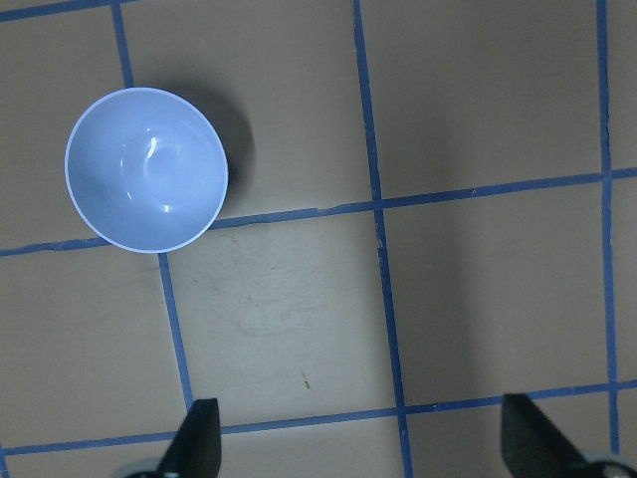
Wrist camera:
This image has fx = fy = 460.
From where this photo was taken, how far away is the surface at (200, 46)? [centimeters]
It's 47.0 centimeters away.
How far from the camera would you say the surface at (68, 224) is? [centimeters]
50.0 centimeters from the camera.
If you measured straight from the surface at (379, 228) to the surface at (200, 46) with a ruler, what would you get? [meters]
~0.263 meters
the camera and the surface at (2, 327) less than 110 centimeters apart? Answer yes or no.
Yes
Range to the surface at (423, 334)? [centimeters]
Around 51.5 centimeters.
